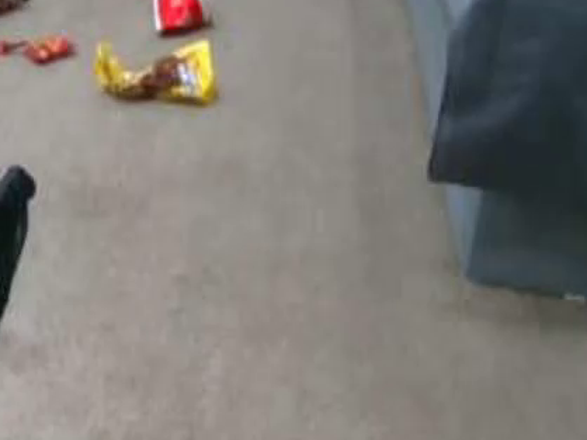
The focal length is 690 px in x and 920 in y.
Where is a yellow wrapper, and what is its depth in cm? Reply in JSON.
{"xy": [183, 78], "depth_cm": 103.0}
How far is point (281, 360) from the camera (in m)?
0.643
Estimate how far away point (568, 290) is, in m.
0.730
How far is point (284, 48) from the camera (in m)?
1.222
